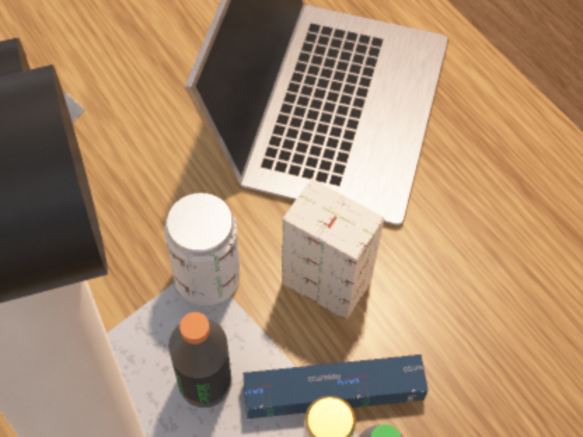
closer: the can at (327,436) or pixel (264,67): The can at (327,436).
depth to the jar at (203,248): 104.5 cm.
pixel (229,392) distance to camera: 111.7 cm.
